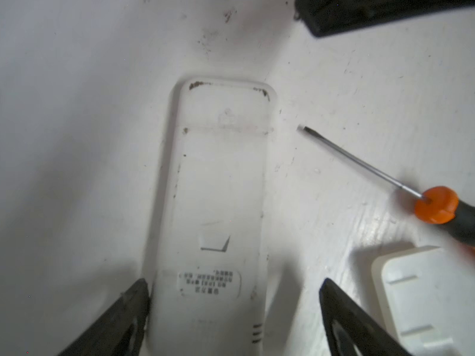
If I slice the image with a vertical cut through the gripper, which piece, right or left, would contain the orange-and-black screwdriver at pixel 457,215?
right

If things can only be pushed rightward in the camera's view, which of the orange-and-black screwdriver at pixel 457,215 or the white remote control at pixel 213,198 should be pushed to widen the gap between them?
the orange-and-black screwdriver

